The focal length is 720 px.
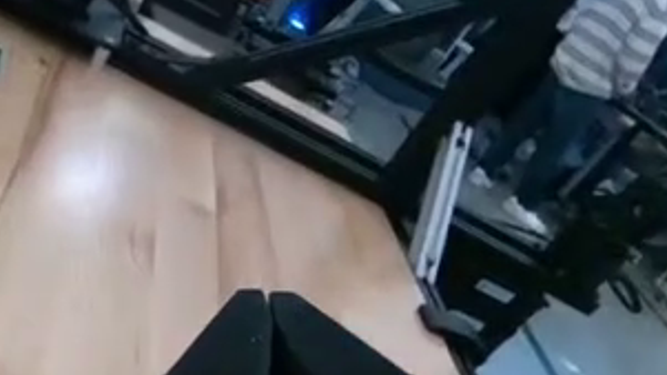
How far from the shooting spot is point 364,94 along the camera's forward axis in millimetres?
3373

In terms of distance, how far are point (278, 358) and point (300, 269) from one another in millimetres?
420

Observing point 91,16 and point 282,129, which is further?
point 282,129

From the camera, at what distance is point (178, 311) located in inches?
14.86

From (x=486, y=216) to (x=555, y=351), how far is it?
100.29 inches

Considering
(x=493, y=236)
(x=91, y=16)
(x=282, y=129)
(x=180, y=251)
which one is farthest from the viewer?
(x=493, y=236)

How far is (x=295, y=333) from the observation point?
0.088 m

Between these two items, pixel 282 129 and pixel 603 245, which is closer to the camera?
pixel 282 129

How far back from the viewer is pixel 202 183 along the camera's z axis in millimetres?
524

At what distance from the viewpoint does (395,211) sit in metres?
0.718

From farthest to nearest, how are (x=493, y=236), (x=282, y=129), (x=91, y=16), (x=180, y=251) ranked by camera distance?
(x=493, y=236) > (x=282, y=129) > (x=91, y=16) > (x=180, y=251)

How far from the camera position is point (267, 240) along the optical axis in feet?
1.667

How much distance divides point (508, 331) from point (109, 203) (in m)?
0.510

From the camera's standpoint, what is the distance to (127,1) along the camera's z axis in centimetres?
60.8

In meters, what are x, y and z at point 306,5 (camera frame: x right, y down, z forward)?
(-0.159, -0.969, 3.891)

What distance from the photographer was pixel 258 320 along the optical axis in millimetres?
92

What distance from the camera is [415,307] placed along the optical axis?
0.574m

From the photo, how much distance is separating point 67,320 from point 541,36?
0.486 meters

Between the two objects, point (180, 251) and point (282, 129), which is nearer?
point (180, 251)

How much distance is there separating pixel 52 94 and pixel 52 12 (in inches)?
4.21

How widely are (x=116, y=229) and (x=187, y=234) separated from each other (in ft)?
0.186

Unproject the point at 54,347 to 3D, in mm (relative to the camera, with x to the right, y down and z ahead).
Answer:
(-123, 71, 299)

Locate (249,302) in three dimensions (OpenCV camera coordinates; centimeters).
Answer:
(-1.2, 1.6, 9.9)
